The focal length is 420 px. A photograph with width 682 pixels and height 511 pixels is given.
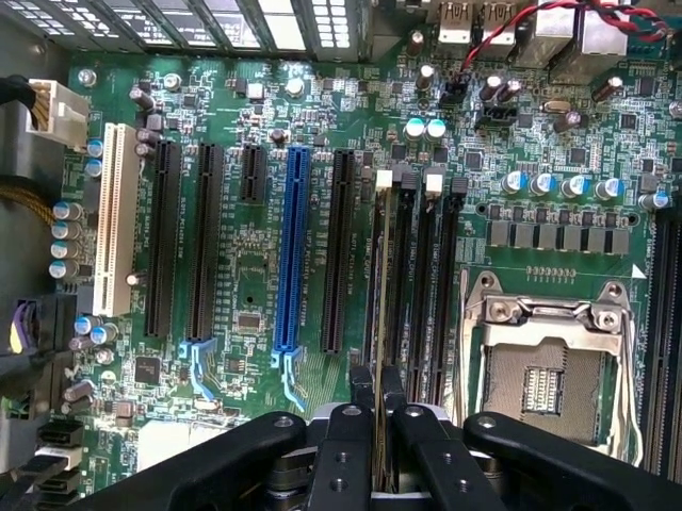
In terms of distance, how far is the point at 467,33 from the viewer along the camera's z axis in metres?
0.171

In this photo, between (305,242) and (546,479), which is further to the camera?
(305,242)

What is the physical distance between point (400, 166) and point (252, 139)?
0.227 feet

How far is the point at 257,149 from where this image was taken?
188 mm

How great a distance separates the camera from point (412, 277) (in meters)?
0.187

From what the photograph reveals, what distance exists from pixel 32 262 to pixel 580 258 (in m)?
0.247

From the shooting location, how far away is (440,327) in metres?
0.185

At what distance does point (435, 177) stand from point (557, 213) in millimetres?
61

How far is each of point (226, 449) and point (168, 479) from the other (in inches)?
0.56

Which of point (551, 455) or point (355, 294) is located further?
point (355, 294)

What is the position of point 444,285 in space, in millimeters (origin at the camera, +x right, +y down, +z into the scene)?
(46, 11, 185)

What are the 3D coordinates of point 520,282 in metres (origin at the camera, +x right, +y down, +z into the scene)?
(0.080, 0.010, 0.186)

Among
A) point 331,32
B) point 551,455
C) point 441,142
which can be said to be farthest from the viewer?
point 441,142

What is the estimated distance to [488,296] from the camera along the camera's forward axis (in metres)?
0.183

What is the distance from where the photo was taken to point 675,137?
7.17 inches

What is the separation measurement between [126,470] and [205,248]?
11.4 centimetres

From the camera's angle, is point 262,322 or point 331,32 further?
point 262,322

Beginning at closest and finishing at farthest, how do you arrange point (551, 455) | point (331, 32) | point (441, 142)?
1. point (551, 455)
2. point (331, 32)
3. point (441, 142)

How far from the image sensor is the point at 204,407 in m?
0.195

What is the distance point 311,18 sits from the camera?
157 millimetres

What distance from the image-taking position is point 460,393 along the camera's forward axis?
18.5 centimetres

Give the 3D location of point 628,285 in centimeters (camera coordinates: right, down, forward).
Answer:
(12.7, 1.1, 18.3)

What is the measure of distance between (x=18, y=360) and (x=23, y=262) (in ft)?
0.208
